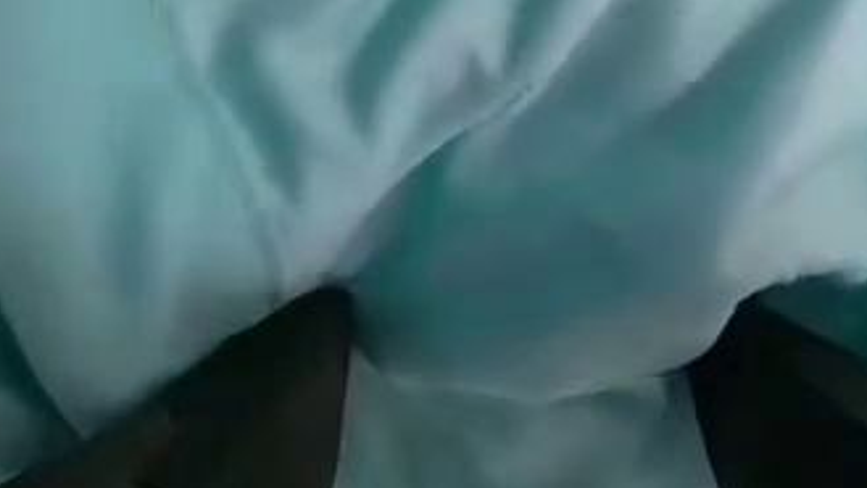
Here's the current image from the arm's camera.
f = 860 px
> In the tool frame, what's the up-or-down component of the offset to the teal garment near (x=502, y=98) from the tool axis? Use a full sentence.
Viewed through the wrist-mounted camera, the teal garment near (x=502, y=98) is displaced vertically from the gripper's boresight by 3.2 cm up.
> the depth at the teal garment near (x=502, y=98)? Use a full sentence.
The range from the camera to the teal garment near (x=502, y=98) is 9.1 cm.
